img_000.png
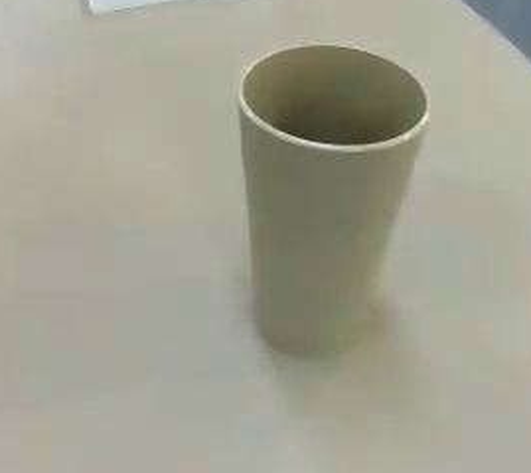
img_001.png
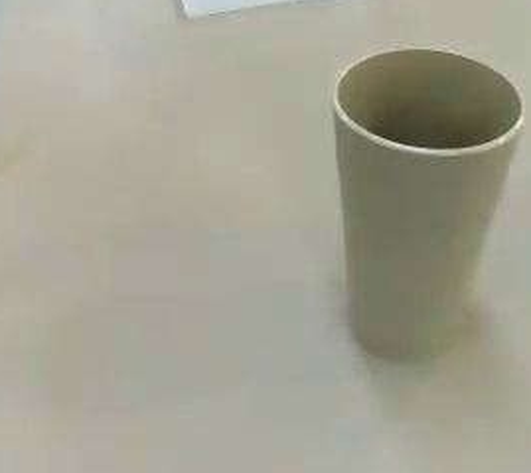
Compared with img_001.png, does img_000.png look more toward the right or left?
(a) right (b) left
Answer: (a)
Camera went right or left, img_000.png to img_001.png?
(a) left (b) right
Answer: (a)
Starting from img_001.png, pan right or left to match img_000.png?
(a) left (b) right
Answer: (b)
